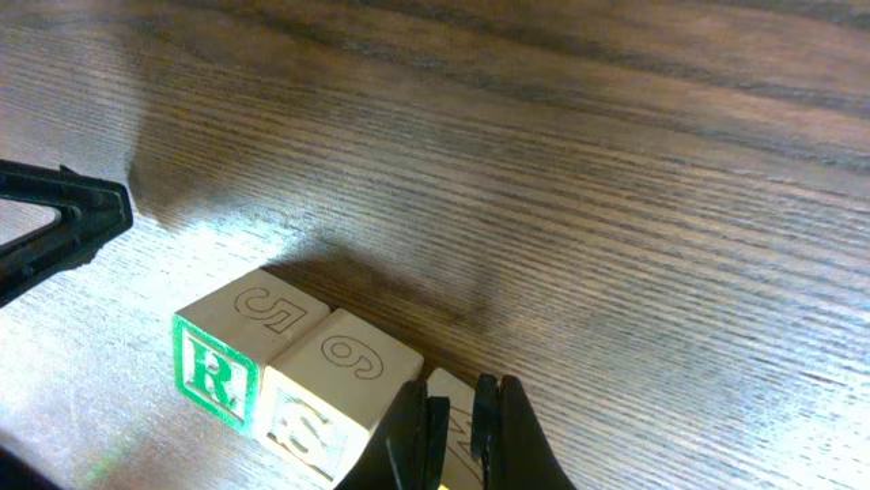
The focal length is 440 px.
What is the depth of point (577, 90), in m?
0.09
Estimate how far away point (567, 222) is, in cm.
9.6
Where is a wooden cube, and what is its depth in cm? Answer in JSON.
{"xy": [239, 325], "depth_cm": 11.7}
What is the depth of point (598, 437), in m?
0.11
